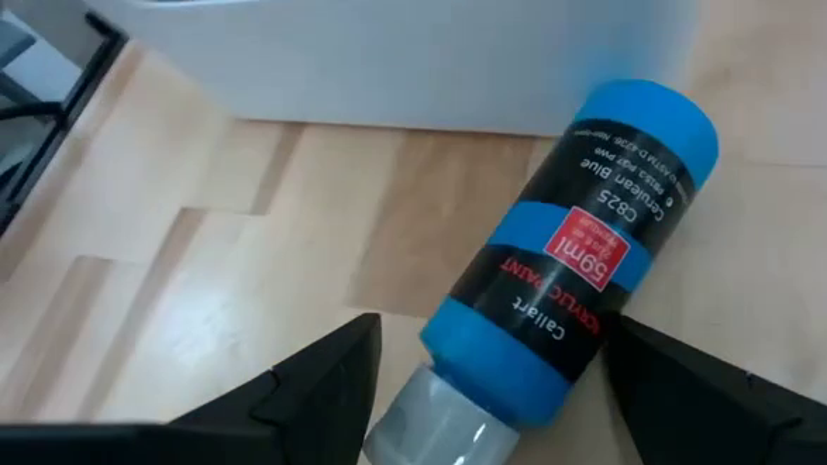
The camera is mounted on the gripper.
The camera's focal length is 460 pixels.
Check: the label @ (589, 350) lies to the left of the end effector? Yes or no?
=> no
